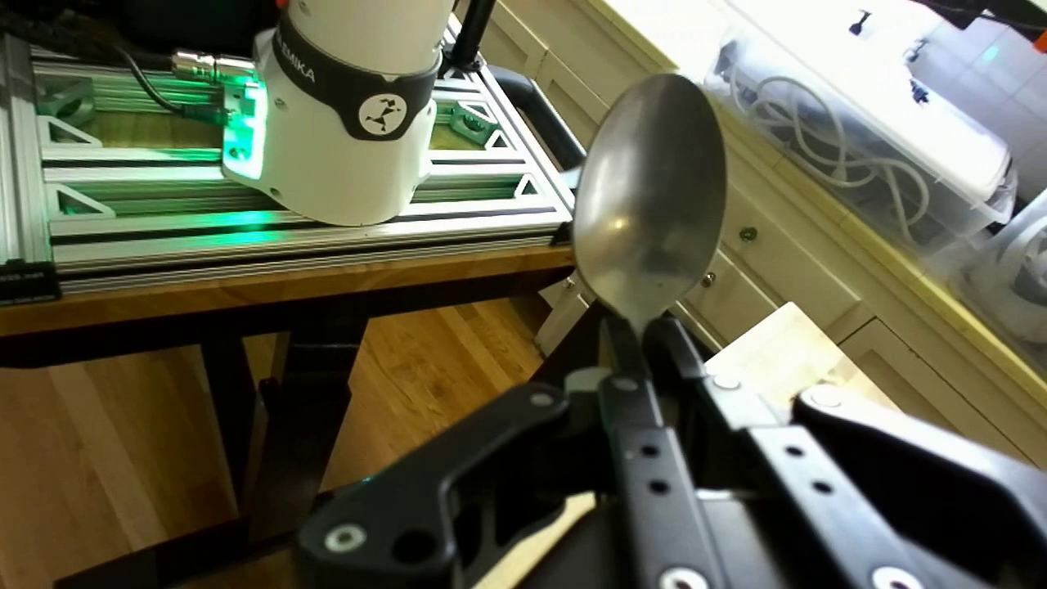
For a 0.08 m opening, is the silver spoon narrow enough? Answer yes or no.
Yes
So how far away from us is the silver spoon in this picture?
0.163 m
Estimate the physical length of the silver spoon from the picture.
0.067 m
